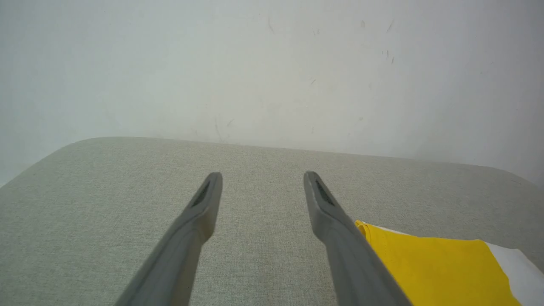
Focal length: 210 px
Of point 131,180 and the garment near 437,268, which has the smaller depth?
The garment near 437,268
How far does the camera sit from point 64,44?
Roughly 463 mm
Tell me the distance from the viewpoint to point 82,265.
Roughly 190 mm
